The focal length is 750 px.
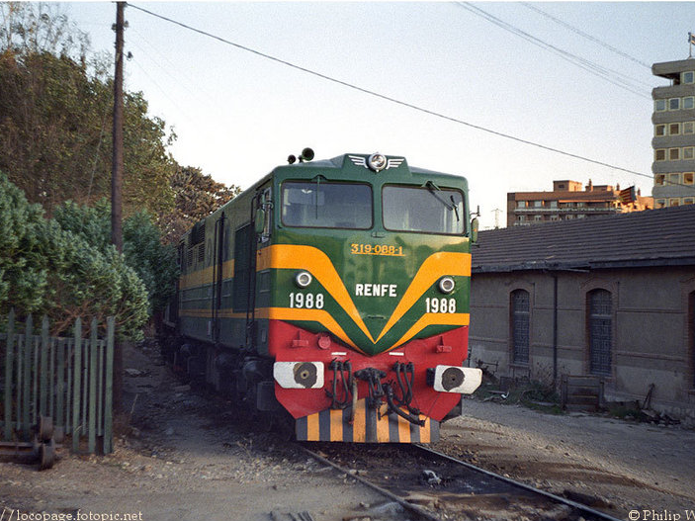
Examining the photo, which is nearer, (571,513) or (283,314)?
(571,513)

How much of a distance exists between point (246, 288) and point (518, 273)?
39.6 ft

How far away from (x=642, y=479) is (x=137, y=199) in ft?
69.9

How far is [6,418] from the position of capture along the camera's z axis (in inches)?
358

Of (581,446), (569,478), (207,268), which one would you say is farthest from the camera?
(207,268)

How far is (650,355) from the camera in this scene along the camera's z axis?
56.2 feet

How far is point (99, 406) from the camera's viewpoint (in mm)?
9827

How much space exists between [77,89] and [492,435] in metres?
18.4

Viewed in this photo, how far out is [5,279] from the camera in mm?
9791

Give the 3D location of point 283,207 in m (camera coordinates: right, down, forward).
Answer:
(-0.84, -0.70, 9.83)

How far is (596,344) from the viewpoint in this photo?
1898cm

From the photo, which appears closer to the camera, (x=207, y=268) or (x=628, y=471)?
(x=628, y=471)

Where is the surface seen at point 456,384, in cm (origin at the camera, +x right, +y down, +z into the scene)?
(144, 164, 992)

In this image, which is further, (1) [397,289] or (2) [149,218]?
(2) [149,218]

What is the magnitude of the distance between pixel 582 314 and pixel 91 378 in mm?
13278

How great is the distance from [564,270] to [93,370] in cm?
1351

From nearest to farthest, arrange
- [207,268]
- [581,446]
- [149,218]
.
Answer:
[581,446]
[207,268]
[149,218]

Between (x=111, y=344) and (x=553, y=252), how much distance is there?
14369 millimetres

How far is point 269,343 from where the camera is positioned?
9.70m

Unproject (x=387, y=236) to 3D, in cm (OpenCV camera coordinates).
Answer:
(53, -32, 1000)

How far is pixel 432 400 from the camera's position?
33.0ft

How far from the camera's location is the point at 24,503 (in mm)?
7156

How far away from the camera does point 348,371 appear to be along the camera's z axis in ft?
31.6
